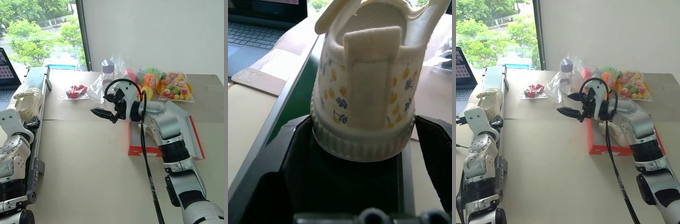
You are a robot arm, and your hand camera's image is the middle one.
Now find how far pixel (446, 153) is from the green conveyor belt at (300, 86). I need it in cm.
Roughly 11.2 cm
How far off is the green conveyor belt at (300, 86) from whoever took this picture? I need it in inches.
Roughly 5.8 in
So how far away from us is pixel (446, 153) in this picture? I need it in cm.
Roughly 7.0 cm
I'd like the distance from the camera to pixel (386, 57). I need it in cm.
Roughly 6.6 cm
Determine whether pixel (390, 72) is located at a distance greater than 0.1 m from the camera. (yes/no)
No
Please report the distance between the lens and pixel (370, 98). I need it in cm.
Roughly 7.6 cm
